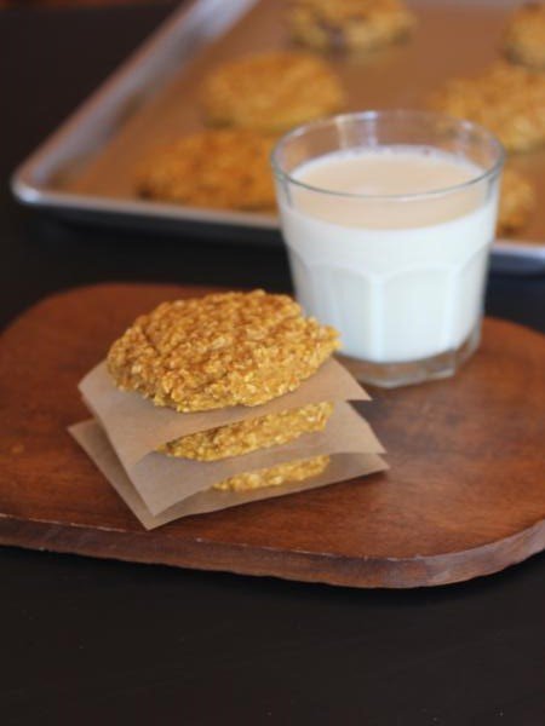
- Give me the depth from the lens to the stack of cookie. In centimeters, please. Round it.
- Around 56 cm.
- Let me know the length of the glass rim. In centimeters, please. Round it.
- Maybe 9 cm.
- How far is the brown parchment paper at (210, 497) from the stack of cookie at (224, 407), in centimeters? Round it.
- Around 3 cm, point to point.
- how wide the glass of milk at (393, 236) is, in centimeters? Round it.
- 8 cm, roughly.
